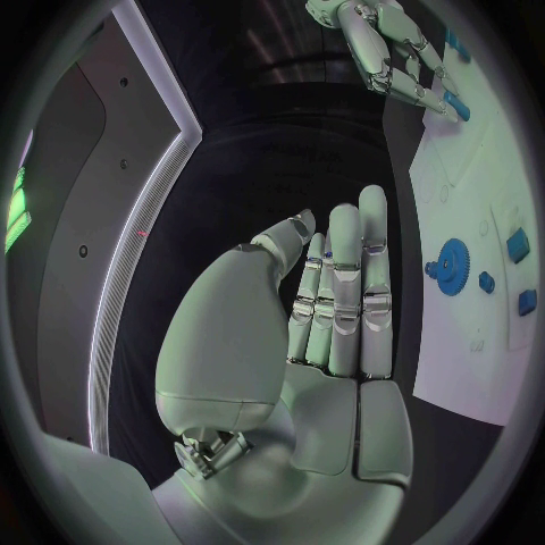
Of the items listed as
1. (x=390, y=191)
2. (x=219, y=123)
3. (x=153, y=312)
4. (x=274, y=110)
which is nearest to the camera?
(x=390, y=191)

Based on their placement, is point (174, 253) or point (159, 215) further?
point (159, 215)

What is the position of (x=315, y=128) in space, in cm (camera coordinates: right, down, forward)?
(28.8, -81.4, 87.4)

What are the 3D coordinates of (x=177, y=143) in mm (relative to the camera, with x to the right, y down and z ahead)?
(-1083, -1164, 1283)

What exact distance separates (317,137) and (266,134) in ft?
1.399

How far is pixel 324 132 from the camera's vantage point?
0.836 m

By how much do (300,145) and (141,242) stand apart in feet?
4.713

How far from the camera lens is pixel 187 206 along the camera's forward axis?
1043mm

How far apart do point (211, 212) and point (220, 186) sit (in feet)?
0.610

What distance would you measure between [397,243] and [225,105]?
181.7 cm

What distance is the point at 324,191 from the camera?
27.47 inches

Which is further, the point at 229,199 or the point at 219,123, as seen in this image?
the point at 219,123

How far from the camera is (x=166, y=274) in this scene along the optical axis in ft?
2.930

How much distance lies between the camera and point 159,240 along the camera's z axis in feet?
3.403

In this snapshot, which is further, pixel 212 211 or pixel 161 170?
pixel 161 170

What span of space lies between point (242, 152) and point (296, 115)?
1.727ft

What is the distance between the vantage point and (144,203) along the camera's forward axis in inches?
41.81

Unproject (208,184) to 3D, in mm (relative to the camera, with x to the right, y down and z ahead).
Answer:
(-507, -546, 1043)

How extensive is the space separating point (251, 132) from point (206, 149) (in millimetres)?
544

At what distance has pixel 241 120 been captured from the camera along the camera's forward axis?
1268mm

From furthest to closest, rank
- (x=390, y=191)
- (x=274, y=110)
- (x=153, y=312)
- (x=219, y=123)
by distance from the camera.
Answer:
1. (x=219, y=123)
2. (x=274, y=110)
3. (x=153, y=312)
4. (x=390, y=191)

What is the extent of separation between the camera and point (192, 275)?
0.811 m

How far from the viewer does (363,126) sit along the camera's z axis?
0.756 meters
